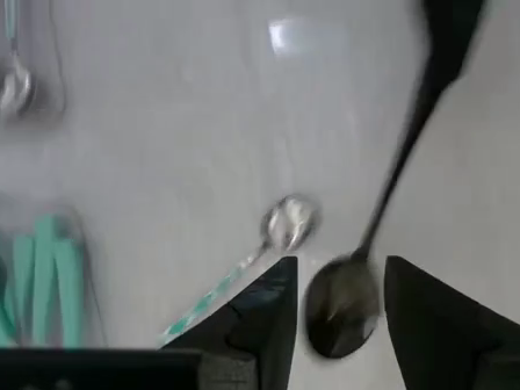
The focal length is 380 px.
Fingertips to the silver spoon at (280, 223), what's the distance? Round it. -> From the end effector fingertips to the silver spoon at (280, 223) it is 20cm.
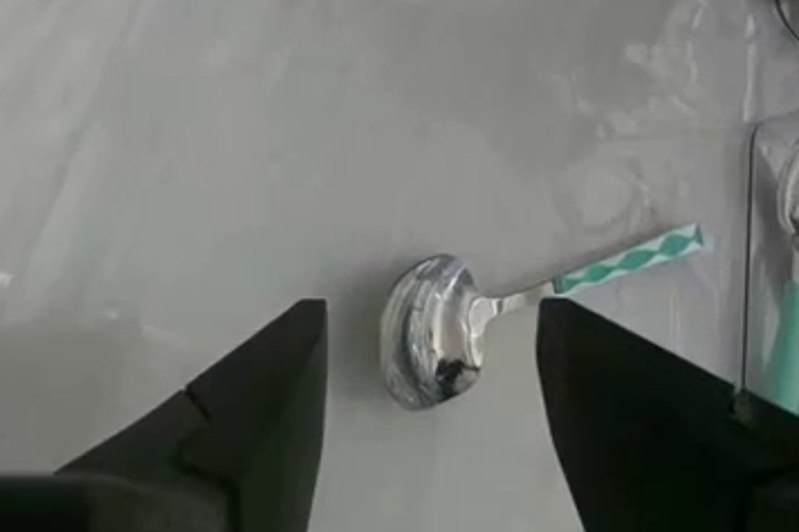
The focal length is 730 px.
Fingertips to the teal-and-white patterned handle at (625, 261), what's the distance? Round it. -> From the end effector fingertips to the teal-and-white patterned handle at (625, 261) it is 16cm.
